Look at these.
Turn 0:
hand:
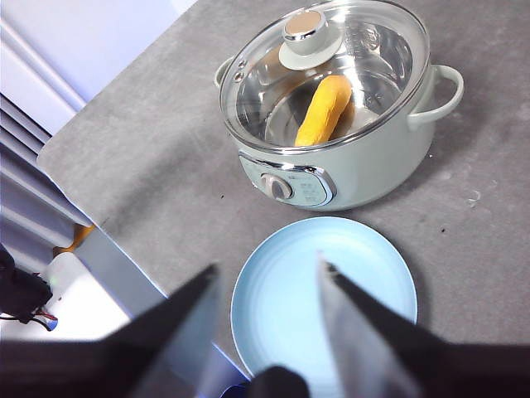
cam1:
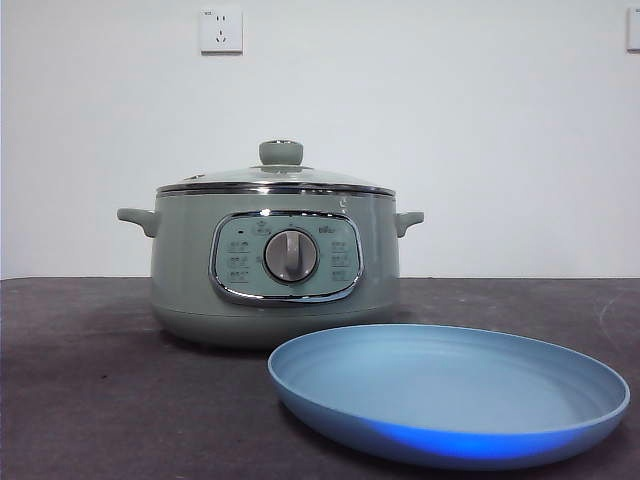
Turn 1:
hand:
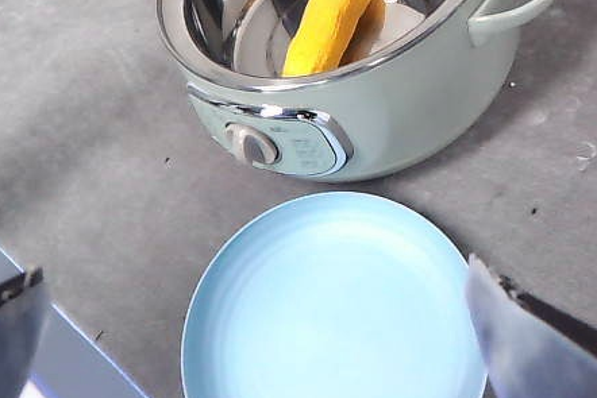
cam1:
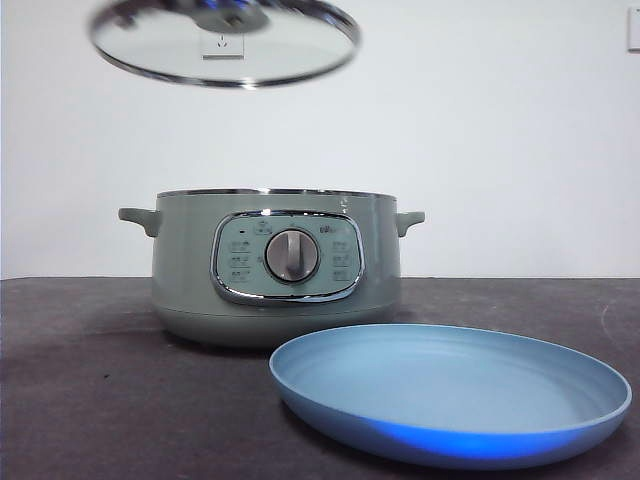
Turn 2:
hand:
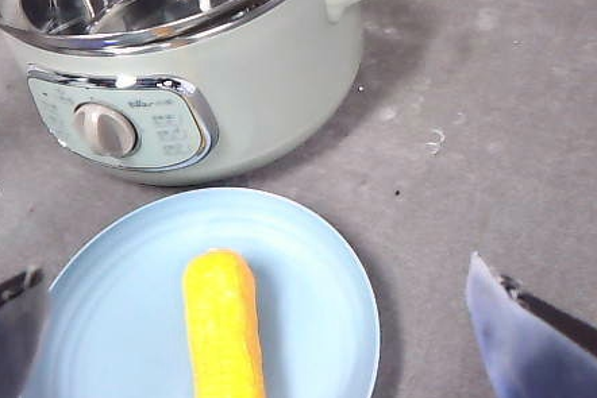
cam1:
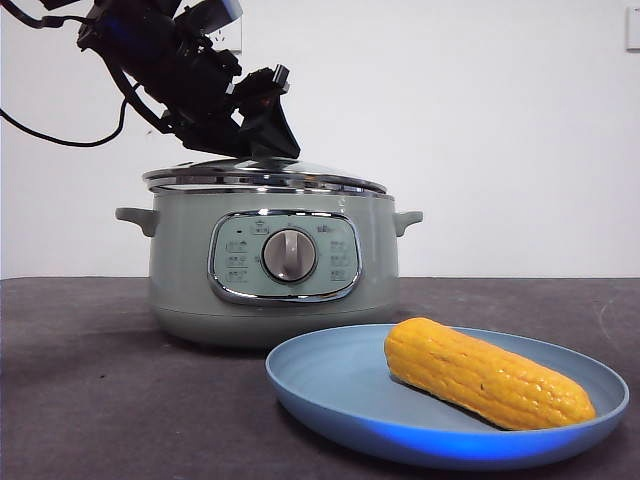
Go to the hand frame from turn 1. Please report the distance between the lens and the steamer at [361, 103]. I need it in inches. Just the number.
14.2

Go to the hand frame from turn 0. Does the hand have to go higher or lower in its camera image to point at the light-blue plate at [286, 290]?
down

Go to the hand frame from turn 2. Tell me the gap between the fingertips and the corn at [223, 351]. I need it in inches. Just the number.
7.7

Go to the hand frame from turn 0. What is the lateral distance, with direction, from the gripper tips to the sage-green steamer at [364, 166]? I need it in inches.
3.8 right

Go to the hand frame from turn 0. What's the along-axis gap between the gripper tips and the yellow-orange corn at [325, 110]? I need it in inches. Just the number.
13.7

